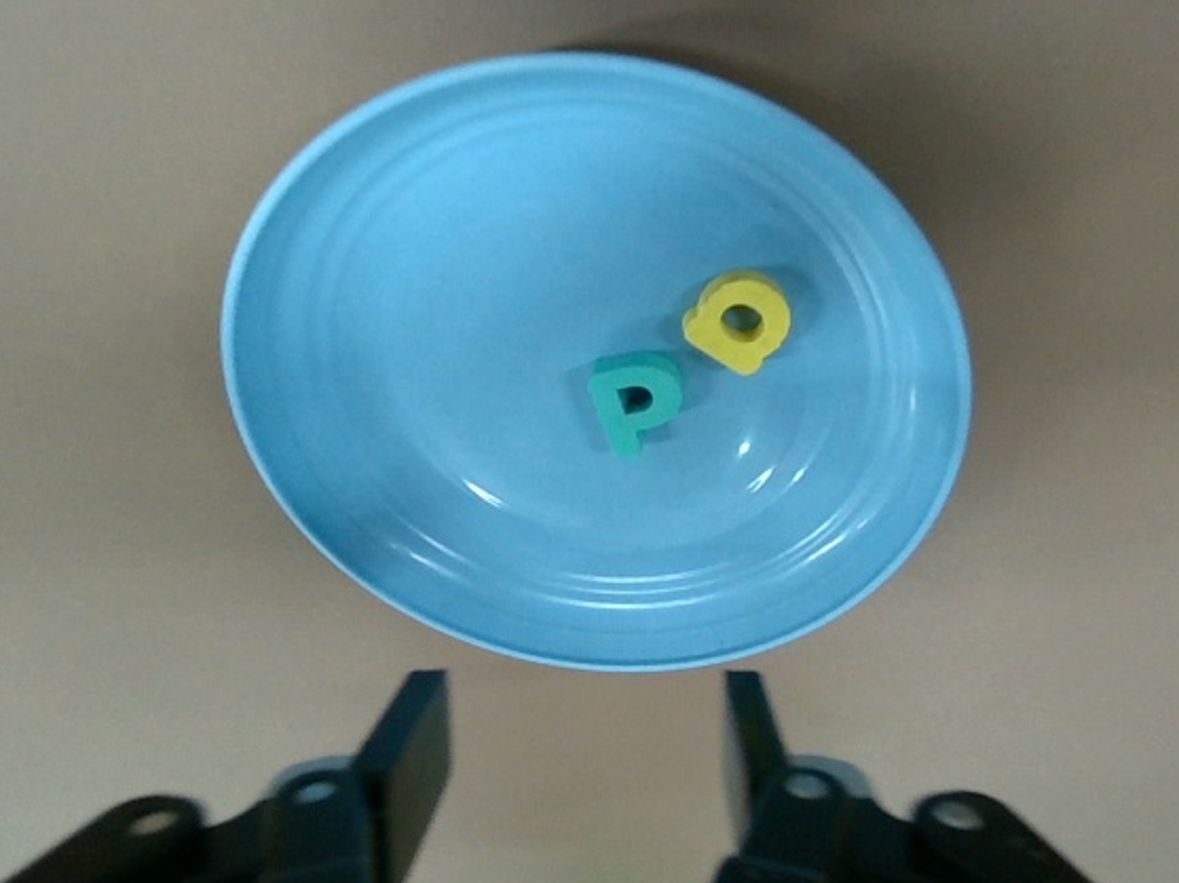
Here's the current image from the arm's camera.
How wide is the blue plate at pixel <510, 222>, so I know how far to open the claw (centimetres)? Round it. 19 cm
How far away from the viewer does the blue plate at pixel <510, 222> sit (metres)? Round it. 0.21 m
